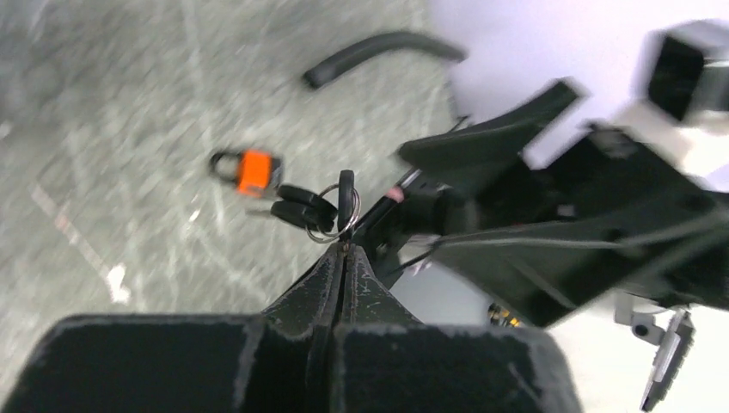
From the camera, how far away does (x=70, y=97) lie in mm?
271

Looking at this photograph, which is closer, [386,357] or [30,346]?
[386,357]

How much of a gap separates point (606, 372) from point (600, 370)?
0.016 metres

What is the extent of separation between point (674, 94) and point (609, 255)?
0.332 ft

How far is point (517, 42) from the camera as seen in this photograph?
2.051ft

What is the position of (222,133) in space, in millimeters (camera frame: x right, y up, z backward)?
(-138, 73, -362)

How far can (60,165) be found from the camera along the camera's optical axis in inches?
10.59

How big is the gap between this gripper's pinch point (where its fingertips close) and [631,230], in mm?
123

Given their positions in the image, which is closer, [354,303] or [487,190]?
[354,303]

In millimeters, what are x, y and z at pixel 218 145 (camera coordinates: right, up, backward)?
(-141, 61, -359)

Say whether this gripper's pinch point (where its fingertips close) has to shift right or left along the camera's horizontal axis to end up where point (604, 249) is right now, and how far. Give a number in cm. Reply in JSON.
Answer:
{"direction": "right", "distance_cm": 12.0}

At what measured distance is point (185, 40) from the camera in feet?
1.085

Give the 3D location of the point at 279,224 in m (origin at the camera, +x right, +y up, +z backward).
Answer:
(-0.094, -0.018, -0.419)

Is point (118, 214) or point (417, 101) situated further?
point (417, 101)

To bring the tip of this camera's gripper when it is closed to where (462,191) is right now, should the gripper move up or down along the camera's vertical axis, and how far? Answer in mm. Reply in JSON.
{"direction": "up", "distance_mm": 30}

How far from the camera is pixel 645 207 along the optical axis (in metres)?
0.164

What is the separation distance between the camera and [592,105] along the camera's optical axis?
60.9 cm

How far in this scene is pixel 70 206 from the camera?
0.901 ft

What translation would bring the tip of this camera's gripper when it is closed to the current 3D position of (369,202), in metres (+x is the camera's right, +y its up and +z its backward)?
(0.014, 0.026, -0.385)

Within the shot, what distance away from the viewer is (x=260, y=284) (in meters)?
0.405

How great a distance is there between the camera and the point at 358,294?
0.300ft

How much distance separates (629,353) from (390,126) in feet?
3.252

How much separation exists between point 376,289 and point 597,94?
0.661m

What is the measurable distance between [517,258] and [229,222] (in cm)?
28.7

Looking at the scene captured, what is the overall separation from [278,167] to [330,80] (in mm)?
130

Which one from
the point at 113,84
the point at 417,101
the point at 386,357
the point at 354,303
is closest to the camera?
the point at 386,357

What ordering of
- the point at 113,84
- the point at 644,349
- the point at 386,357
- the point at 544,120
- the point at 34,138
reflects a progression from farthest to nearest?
the point at 644,349, the point at 113,84, the point at 34,138, the point at 544,120, the point at 386,357
